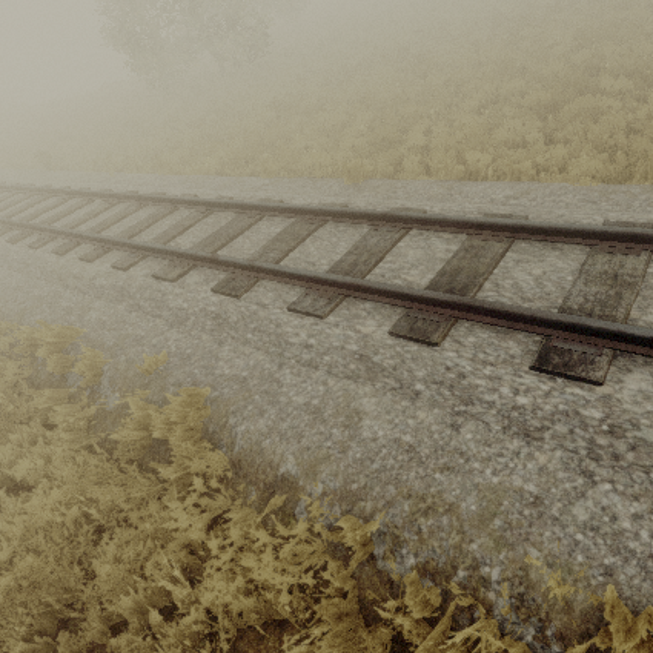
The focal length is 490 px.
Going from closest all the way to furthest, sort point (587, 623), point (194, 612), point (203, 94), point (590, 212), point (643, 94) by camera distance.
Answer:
point (587, 623) < point (194, 612) < point (590, 212) < point (643, 94) < point (203, 94)

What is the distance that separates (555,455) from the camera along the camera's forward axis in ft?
11.8

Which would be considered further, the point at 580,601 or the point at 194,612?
the point at 194,612

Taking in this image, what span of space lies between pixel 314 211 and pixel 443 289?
9.56ft

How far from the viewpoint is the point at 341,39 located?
22976 millimetres

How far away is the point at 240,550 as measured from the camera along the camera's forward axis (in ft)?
14.0

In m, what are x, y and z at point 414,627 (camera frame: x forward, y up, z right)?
(3.17, -1.91, 0.56)

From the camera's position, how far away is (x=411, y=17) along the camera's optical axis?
24.6 metres

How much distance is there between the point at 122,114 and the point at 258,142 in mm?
13191

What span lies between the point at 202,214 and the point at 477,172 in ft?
16.1

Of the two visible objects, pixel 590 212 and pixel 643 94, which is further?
pixel 643 94

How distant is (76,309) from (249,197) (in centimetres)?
354

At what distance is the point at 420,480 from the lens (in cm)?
374

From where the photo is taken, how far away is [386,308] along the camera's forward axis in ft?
17.3

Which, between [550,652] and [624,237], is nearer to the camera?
[550,652]

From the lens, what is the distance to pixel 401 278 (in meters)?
5.65

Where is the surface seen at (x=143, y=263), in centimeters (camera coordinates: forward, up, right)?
(791, 102, -292)

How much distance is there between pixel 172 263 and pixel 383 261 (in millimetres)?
3338

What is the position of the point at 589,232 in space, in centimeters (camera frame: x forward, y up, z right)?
(507, 99, 277)

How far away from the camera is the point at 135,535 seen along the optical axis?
14.4ft

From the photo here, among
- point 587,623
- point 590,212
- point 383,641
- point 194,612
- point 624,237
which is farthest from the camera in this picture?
point 590,212

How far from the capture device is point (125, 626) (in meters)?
4.06

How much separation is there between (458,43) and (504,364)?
55.1 feet
